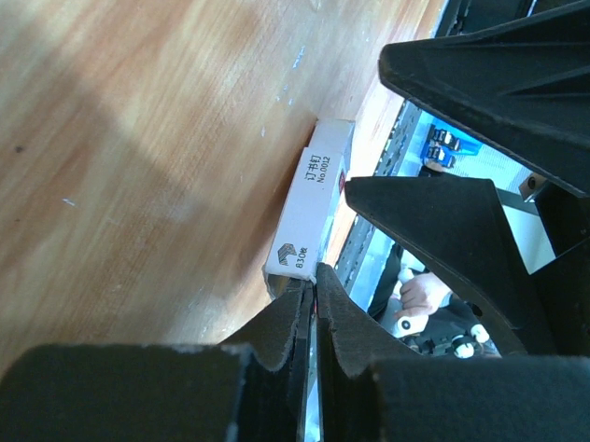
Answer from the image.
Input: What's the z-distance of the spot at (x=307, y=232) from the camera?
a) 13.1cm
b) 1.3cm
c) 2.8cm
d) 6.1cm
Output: a
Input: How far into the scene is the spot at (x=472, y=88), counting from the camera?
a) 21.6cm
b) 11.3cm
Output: b
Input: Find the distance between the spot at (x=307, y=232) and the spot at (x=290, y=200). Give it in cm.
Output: 1.5cm
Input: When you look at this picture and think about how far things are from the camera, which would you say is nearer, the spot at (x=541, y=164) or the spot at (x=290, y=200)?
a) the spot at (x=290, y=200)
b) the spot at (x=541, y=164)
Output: b
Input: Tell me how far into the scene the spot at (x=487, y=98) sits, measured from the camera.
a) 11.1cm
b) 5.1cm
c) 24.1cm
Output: a
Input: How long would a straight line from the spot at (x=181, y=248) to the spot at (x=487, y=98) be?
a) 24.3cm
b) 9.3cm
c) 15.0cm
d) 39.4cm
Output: b
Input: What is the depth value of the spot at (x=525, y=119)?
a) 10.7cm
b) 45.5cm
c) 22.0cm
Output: a
